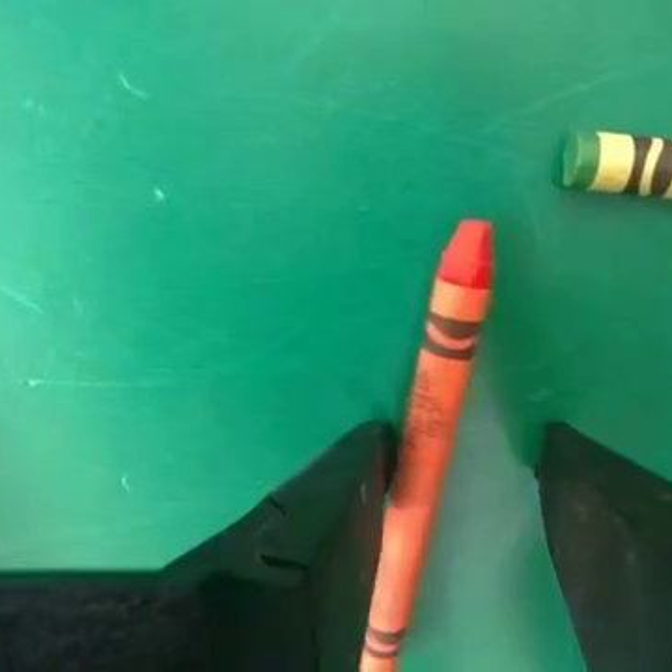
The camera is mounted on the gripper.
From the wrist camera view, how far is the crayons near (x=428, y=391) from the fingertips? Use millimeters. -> Measured at the fingertips, my distance to the crayons near (x=428, y=391) is 19 mm.
